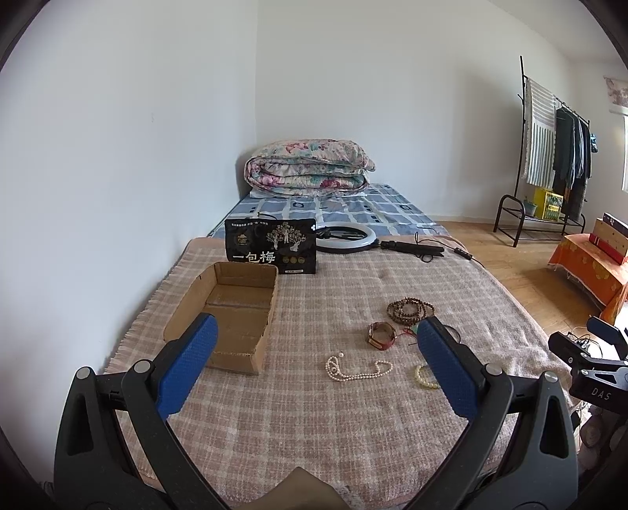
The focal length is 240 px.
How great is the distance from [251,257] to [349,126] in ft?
4.732

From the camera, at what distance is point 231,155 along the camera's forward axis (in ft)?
3.855

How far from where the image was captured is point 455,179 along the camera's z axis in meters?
1.807

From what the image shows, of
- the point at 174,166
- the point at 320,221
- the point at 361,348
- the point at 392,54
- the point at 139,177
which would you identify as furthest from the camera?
the point at 392,54

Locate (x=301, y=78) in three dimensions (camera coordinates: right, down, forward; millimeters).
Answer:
(-101, -1239, 1463)

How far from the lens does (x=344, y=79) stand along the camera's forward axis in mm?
1471

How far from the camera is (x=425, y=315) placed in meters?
0.472

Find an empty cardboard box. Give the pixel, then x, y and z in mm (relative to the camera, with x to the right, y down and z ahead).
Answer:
(231,313), at (-174, 138, 474)

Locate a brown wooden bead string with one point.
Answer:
(410, 308)

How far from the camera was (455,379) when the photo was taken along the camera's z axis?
0.069m

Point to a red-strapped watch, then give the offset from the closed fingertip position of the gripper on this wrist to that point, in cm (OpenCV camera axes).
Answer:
(381, 335), offset (12.9, 13.5, 30.2)

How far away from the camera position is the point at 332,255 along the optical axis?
0.719 m

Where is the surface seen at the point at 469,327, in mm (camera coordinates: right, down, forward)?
(334, 174, 426)

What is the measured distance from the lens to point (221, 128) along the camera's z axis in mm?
979

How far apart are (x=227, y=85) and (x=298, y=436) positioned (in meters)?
1.338

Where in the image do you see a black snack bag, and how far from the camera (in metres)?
[270,246], 0.610 metres

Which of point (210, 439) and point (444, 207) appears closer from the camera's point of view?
point (210, 439)

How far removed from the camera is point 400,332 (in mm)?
436

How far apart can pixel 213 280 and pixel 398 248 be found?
21.92 inches

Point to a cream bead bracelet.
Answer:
(425,377)

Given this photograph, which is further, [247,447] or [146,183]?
[146,183]

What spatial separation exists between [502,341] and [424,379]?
21.9 centimetres

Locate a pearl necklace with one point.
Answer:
[357,376]
